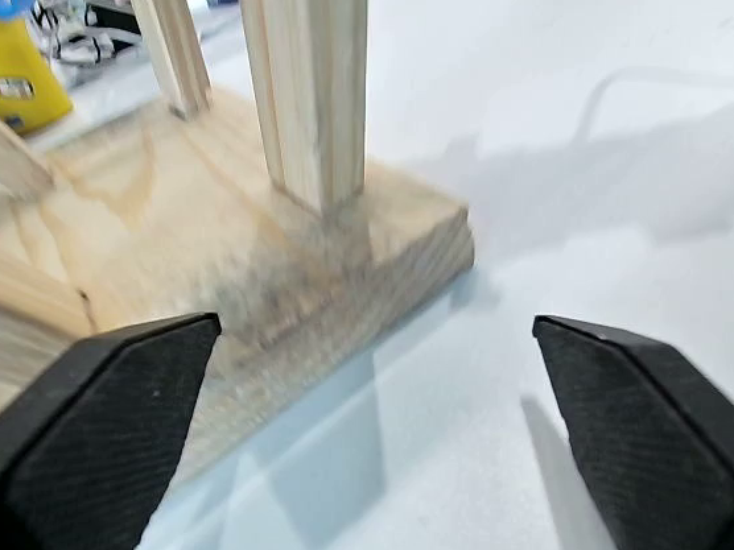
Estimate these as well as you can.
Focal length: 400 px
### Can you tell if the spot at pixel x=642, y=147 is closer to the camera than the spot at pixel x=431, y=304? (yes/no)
no

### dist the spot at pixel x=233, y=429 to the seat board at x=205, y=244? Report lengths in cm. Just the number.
6

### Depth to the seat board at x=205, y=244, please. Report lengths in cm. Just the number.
13

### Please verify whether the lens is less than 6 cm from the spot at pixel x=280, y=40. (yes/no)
no

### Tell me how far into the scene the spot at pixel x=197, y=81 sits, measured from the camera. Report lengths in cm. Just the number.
22

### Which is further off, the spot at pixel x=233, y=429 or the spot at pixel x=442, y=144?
spot at pixel x=442, y=144

